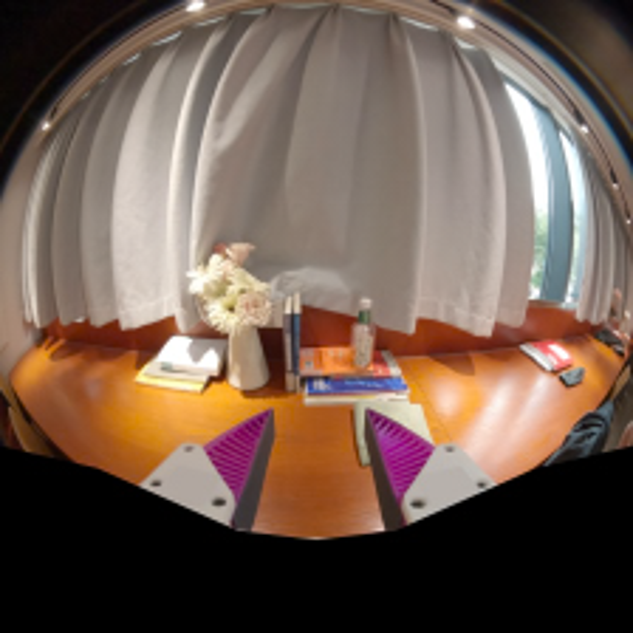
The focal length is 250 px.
### For this photo, is point 247,159 or point 326,272 closer to the camera?
A) point 326,272
B) point 247,159
B

### Say which is nearer to the lens: point 168,354 or point 493,419.
A) point 168,354
B) point 493,419
B

### How far away does point 187,170 sit from the point where this was shot?
A) 22.8 cm
B) 48.6 cm
C) 71.1 cm
D) 33.3 cm
B

### Depth of point 312,179 from the viewer?
A) 181.8 cm
B) 61.3 cm
C) 88.0 cm
D) 126.5 cm
B

### What's the z-distance of point 507,278 from the camera?
A) 39.7 cm
B) 65.7 cm
B

### Straight-line distance, point 187,170 to point 247,159?
A) 16.7 cm
B) 25.2 cm
A

